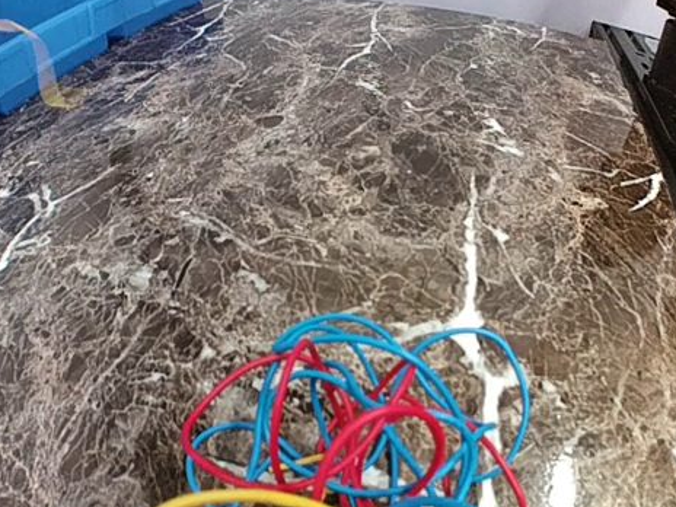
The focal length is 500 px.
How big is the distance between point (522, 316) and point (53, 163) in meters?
0.273

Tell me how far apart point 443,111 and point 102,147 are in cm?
21.1

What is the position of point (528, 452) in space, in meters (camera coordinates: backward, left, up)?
(-0.142, -0.060, -0.063)

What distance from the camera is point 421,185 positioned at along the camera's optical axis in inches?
9.54

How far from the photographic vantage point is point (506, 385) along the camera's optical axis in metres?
0.160

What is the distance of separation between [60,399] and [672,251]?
276 mm

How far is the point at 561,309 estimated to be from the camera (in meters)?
0.184

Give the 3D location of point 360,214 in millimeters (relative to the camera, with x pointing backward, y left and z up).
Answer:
(-227, -10, 17)

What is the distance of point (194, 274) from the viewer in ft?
0.660

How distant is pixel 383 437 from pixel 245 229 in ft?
0.375

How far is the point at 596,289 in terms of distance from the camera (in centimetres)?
19.2

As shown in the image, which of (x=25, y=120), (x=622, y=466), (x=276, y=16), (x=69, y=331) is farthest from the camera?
(x=276, y=16)

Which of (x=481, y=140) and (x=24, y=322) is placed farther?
(x=481, y=140)

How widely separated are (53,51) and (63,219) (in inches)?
7.97

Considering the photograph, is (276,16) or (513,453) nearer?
(513,453)

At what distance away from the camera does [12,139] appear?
11.80 inches

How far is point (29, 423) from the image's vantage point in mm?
150

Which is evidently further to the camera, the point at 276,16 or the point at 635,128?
the point at 276,16

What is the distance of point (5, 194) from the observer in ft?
0.823

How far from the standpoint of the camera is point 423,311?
0.607 ft

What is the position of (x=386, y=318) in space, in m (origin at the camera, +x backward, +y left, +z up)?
(-0.183, -0.018, -0.024)

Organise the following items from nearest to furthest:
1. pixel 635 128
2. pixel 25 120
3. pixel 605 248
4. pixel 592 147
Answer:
pixel 605 248 → pixel 592 147 → pixel 635 128 → pixel 25 120

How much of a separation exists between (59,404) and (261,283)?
9.2cm
